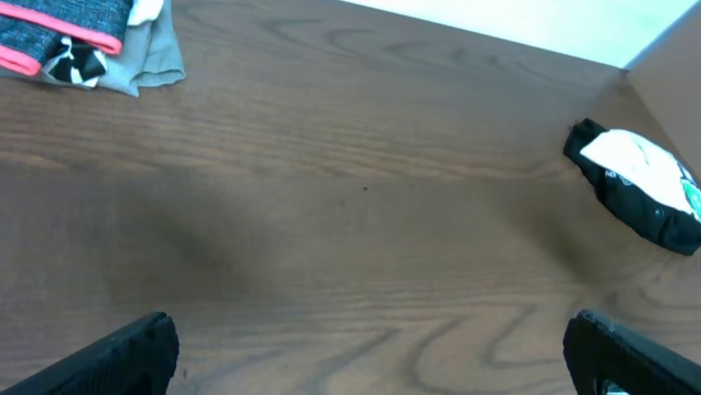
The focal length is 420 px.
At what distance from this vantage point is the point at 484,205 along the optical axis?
1.791ft

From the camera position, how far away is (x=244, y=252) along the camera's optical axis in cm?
39.5

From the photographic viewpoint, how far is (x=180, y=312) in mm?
349

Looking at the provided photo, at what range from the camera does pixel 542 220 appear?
1.882 feet

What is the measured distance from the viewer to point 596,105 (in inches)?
32.47

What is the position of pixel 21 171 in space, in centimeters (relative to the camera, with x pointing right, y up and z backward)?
(-27.6, 2.2, -36.0)

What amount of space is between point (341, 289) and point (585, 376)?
33.4 centimetres

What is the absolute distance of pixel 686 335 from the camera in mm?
562

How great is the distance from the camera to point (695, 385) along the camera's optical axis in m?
0.058

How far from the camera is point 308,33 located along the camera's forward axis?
593mm

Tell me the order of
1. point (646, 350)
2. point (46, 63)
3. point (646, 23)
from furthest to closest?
1. point (646, 23)
2. point (46, 63)
3. point (646, 350)

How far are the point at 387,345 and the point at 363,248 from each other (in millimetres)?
101

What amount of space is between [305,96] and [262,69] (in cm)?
6.3

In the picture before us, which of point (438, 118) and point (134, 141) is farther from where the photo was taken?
point (438, 118)

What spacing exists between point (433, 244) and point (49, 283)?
1.183 ft

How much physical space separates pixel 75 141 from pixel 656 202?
0.766 metres

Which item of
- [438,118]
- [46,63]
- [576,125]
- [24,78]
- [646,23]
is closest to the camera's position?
[46,63]

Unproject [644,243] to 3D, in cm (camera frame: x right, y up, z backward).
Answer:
(47.1, -7.4, -63.7)

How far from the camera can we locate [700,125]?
82.7 cm

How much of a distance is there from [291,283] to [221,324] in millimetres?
71

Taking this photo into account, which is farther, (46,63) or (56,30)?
(46,63)

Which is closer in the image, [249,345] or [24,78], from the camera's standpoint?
[249,345]

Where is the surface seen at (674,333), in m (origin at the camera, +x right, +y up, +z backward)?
(0.455, -0.190, -0.556)
